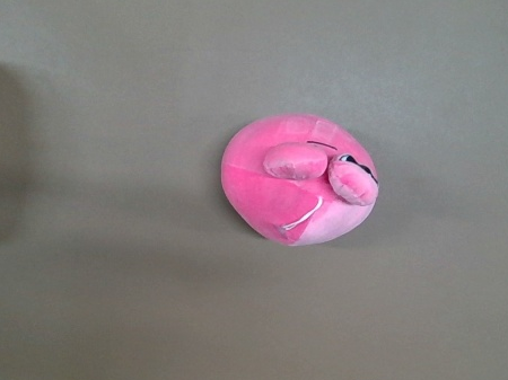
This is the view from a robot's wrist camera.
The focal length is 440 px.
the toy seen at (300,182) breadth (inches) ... 6.6
